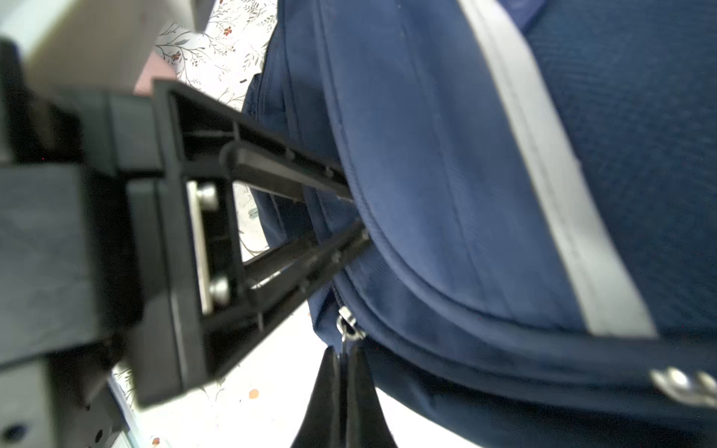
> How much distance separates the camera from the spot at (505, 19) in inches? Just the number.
2.6
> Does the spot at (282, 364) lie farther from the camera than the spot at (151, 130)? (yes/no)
yes
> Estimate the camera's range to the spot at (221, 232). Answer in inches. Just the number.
2.6
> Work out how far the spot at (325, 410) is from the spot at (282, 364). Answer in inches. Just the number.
6.0
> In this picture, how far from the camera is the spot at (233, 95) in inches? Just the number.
11.6
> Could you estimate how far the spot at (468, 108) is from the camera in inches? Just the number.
2.7
